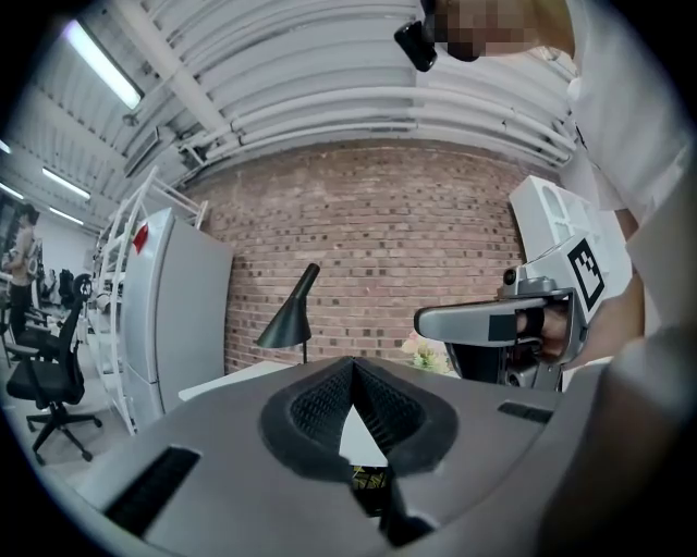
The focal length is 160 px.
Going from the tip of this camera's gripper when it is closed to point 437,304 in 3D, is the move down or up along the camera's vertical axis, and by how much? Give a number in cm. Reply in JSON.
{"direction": "down", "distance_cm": 10.9}

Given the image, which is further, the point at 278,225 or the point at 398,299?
the point at 278,225

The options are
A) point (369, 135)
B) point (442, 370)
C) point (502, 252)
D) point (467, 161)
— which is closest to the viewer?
point (442, 370)

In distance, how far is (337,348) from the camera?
911mm

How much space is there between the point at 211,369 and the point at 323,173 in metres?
1.62

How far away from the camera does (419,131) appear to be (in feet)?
3.67

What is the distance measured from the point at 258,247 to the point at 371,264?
2.699ft

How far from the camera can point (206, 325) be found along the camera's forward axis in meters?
0.80

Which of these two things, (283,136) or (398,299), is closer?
(398,299)

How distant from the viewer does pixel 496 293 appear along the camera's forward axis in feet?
2.78

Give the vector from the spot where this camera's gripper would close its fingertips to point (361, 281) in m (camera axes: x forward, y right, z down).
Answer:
(0.860, 0.060, -0.026)

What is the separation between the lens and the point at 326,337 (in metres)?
0.93

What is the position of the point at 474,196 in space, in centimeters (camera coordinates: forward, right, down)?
(99.0, 93.8, -60.6)

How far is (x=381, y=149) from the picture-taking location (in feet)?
3.83

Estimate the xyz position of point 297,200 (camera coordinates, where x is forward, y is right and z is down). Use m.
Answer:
(1.145, -0.390, -0.574)

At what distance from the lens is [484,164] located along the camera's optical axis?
1.04 m

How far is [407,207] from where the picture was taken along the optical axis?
102.9cm

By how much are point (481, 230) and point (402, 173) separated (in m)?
0.71

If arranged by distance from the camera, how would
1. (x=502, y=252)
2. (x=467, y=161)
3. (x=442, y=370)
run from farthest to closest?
(x=467, y=161)
(x=502, y=252)
(x=442, y=370)

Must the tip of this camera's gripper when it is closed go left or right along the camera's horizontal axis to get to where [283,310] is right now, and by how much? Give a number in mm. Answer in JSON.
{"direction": "left", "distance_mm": 192}

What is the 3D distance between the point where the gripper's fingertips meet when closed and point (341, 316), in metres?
0.85

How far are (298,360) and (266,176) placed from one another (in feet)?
5.00

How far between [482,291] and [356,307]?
2.639 ft

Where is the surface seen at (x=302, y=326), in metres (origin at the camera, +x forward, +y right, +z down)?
(0.438, -0.132, 0.141)

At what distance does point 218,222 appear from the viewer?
1224 millimetres

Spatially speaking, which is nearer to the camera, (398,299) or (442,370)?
(442,370)

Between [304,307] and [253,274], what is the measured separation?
81.2 cm
